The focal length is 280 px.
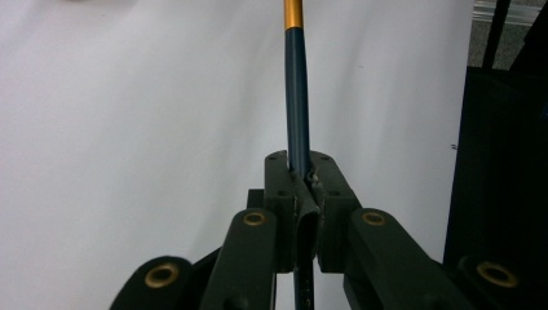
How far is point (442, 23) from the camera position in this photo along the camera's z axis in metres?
0.20

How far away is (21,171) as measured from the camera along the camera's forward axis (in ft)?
0.63

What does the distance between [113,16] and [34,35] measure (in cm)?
7.3

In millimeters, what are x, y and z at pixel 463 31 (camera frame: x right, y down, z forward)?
(132, -86, 194)

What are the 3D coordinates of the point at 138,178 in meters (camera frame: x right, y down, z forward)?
(-0.086, 0.015, 0.178)

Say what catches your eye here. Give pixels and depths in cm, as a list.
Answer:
- dark blue handle (297,97): 9.0 cm

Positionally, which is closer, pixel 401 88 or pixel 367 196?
pixel 367 196

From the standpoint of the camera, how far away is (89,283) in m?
0.15

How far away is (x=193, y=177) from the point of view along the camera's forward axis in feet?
0.57

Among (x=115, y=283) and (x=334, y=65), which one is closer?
(x=115, y=283)

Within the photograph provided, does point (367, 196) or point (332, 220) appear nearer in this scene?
point (332, 220)

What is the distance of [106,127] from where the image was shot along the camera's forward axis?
197mm

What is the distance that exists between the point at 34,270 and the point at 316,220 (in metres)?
0.18

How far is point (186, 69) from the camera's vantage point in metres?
0.21

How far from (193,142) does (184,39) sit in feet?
0.31

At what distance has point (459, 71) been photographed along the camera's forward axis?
182 millimetres

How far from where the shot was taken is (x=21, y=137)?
0.20m

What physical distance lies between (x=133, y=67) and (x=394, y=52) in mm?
194
